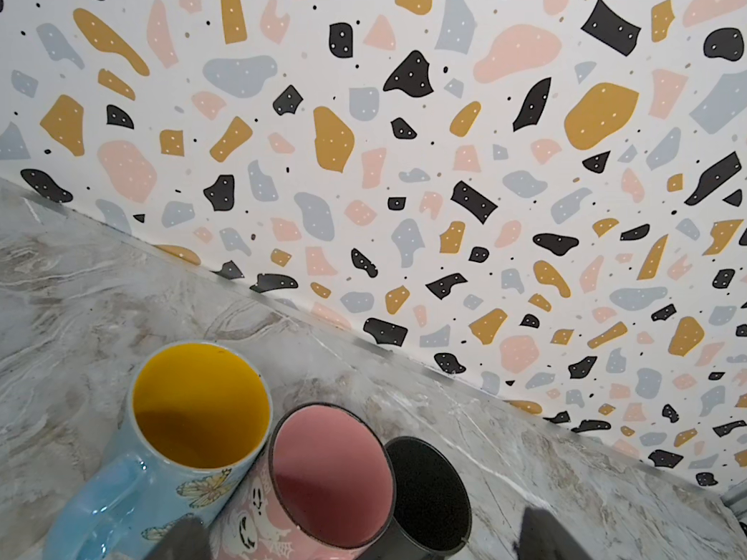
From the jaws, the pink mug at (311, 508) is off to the left as seen in the photo.
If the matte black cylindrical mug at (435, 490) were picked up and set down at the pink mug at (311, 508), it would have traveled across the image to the left.
